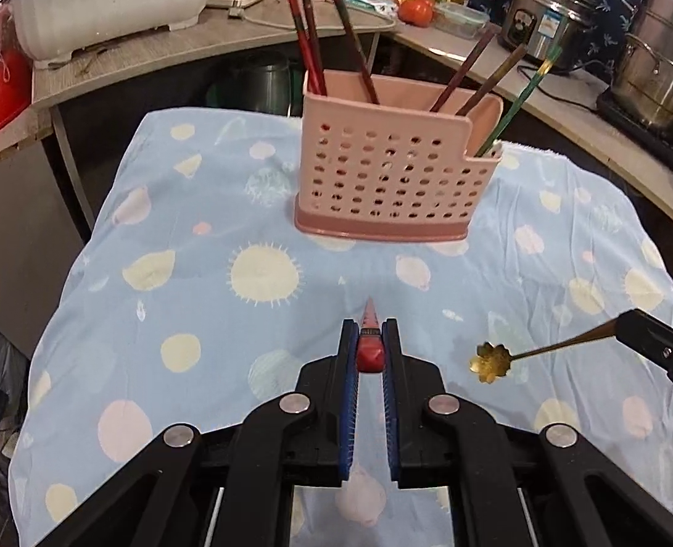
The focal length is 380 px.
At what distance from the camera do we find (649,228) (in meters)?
0.626

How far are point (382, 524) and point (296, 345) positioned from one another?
0.155 metres

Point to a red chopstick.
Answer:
[371, 325]

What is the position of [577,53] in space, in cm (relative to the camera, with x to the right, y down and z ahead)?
(67.9, -61.3, 78.4)

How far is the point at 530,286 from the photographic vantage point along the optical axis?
14.31 inches

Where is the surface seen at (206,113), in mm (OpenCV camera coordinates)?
(-186, -216, 475)

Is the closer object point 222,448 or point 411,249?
point 222,448

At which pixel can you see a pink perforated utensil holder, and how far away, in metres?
[391, 167], 0.317 metres

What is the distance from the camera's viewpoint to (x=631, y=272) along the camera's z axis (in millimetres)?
381

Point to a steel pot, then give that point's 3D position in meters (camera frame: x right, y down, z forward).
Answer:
(672,71), at (0.714, -0.411, 0.481)

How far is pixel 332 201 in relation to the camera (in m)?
0.351

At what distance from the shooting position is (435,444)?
0.072 m

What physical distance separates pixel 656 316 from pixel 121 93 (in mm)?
1095

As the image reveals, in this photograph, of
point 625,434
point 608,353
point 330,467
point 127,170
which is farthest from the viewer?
point 127,170

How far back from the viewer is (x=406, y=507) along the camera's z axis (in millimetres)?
229

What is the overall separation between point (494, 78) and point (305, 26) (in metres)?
0.168

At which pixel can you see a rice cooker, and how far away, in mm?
[548, 16], 703 mm

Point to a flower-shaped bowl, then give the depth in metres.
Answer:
[493, 360], 0.308 metres

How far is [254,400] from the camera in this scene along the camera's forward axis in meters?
0.269

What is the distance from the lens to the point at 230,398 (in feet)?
0.873

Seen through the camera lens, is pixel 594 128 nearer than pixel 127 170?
No

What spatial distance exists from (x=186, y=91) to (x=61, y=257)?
0.532 m
